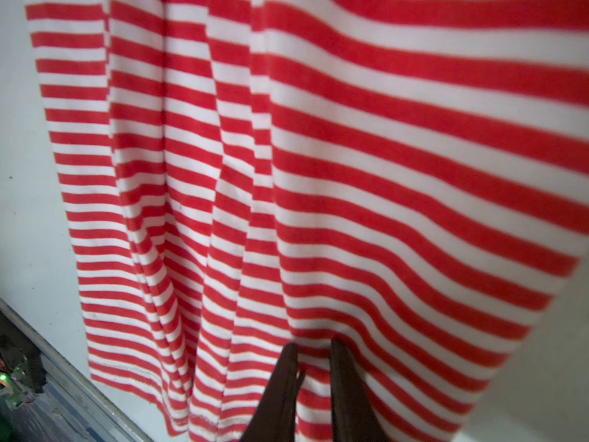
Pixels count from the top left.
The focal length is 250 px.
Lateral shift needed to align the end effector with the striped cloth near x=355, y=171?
1.3cm right.

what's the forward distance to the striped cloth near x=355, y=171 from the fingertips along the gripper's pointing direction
0.7cm.

